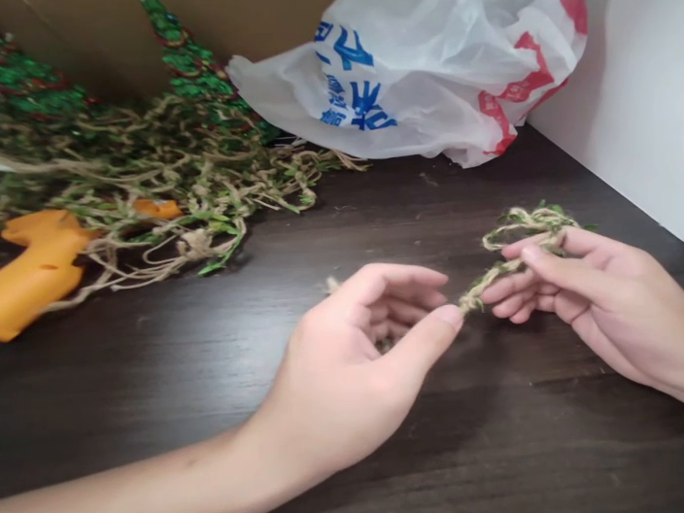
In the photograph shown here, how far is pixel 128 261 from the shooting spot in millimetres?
335

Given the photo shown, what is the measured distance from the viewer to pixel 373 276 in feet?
0.550

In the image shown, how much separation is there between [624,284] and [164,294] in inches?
12.97

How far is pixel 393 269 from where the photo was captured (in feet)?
0.568

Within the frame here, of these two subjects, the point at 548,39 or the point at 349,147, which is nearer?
the point at 548,39

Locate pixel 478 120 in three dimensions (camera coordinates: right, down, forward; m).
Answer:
(0.132, -0.177, 0.278)

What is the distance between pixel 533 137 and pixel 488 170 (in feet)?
0.386

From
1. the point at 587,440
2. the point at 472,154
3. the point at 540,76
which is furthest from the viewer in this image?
the point at 472,154

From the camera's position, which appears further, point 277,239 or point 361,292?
point 277,239

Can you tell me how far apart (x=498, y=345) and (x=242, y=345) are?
0.595ft

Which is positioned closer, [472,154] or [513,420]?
[513,420]

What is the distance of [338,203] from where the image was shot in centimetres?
33.6

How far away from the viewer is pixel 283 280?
0.277 meters

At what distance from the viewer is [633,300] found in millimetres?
116

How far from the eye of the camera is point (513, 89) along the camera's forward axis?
0.804 ft

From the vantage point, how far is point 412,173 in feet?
1.136

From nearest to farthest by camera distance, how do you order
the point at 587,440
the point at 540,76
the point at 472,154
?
1. the point at 587,440
2. the point at 540,76
3. the point at 472,154

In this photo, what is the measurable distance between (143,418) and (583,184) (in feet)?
1.473

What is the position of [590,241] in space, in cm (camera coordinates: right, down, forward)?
(15.2, -1.2, 16.0)

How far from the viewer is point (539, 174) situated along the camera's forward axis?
0.309 metres

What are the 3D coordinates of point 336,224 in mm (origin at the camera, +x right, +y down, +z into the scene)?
(-4, -41, 312)

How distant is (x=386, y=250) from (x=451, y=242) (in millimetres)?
60

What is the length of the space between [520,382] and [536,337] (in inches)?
1.61
